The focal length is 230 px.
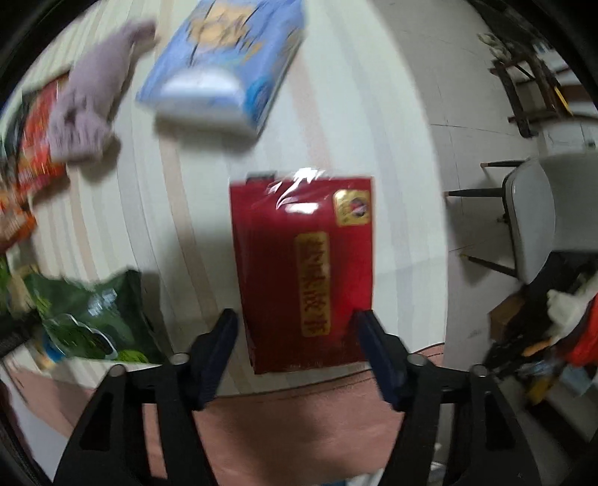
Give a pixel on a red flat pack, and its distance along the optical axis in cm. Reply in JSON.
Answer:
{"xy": [302, 265], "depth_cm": 10.1}

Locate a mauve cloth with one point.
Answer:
[89, 101]

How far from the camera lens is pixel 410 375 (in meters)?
0.065

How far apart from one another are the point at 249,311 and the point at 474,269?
1134 millimetres

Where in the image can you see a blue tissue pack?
(224, 63)

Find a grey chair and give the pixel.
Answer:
(531, 221)

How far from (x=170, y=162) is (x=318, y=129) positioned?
0.070 metres

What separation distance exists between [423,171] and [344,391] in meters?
0.144

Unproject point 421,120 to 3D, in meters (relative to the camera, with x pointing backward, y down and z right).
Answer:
(-0.099, -0.075, 0.070)

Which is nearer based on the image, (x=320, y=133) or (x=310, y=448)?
(x=320, y=133)

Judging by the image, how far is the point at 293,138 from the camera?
9.3 cm

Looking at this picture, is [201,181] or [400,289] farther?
[400,289]

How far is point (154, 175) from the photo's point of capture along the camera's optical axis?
0.090 meters

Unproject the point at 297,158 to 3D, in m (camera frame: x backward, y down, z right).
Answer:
(-0.096, -0.043, 0.000)

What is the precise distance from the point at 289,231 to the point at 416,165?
77 mm

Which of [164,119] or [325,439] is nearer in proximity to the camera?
[164,119]

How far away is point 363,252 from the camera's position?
0.104 metres

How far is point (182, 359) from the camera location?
0.069 metres

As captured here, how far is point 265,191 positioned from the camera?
0.310ft

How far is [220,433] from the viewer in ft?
0.433

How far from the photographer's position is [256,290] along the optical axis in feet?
0.337
